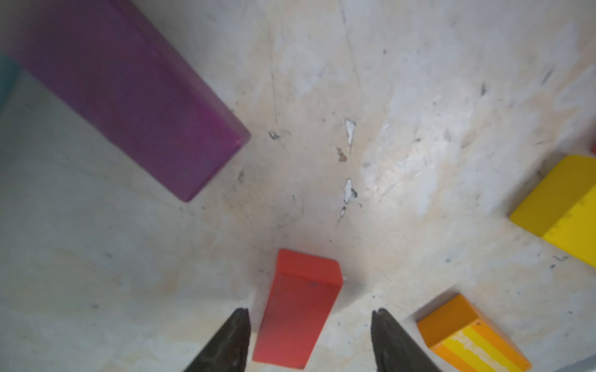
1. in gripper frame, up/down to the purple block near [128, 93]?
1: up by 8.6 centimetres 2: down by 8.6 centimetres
1
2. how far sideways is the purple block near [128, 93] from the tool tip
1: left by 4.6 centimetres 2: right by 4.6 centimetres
1
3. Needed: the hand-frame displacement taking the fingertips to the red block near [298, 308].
left by 0.2 centimetres, up by 0.9 centimetres and back by 0.5 centimetres
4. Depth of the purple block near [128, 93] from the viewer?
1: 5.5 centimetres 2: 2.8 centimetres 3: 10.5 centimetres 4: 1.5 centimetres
1
